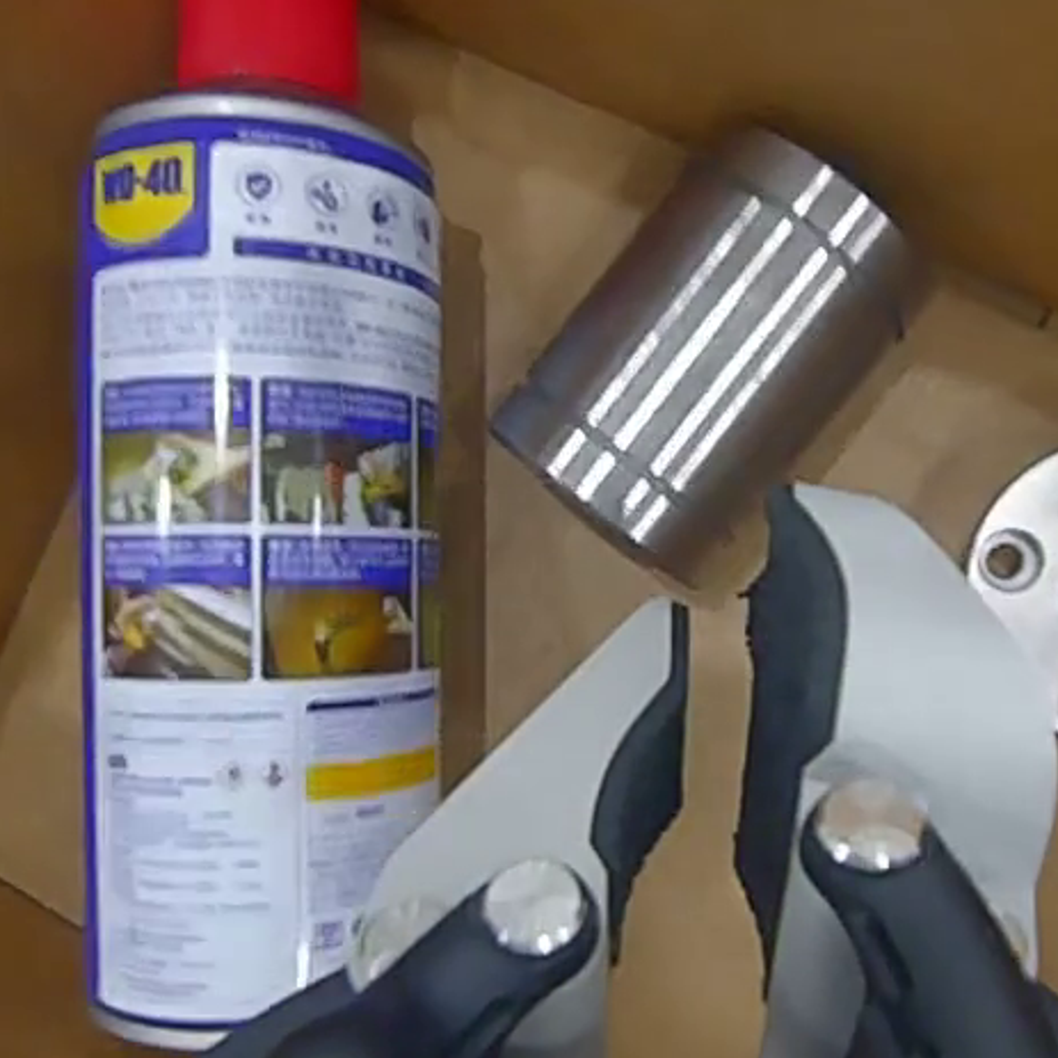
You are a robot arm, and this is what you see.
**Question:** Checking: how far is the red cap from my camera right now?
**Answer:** 19.4 centimeters.

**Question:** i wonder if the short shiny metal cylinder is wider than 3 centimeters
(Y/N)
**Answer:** Y.

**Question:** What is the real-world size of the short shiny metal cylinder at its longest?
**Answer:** 7.3 centimeters.

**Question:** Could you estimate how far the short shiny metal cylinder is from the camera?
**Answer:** 18.3 centimeters.

